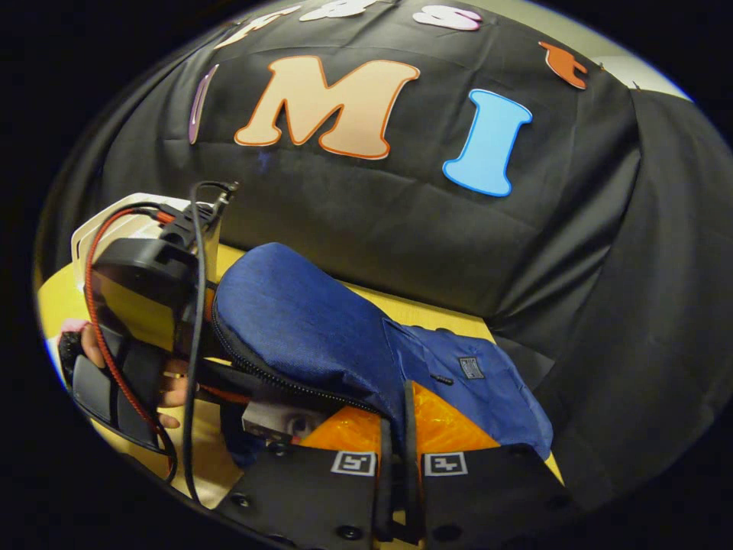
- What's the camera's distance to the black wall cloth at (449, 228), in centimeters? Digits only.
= 50.8
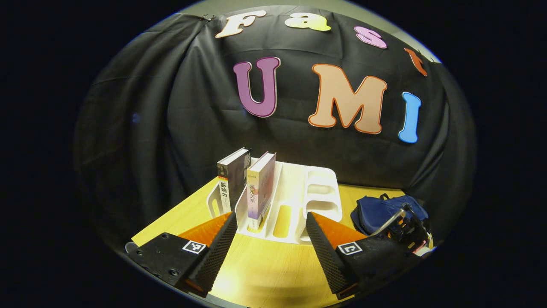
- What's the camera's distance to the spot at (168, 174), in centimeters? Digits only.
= 59.6
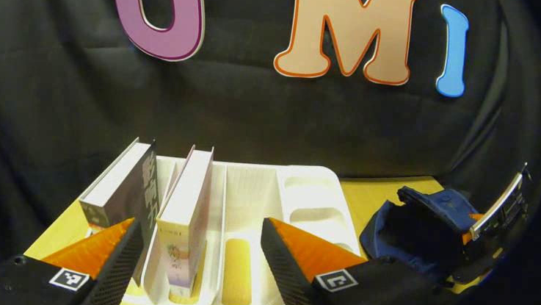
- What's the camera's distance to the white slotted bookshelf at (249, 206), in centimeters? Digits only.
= 41.2
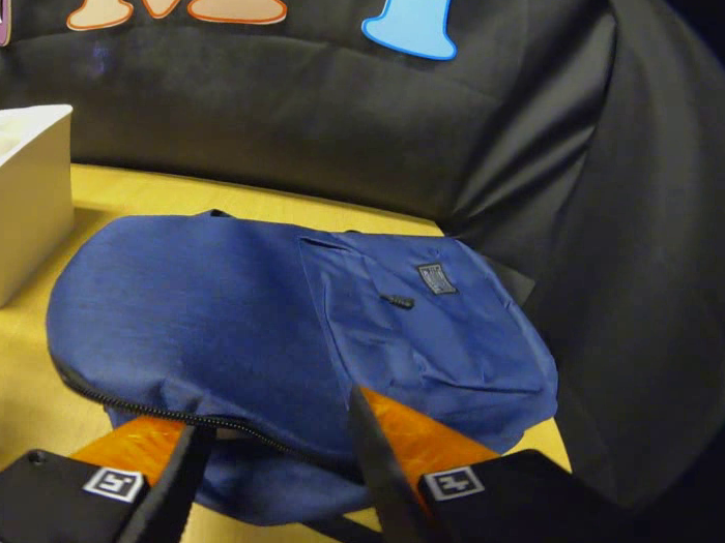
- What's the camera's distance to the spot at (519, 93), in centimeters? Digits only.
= 49.1
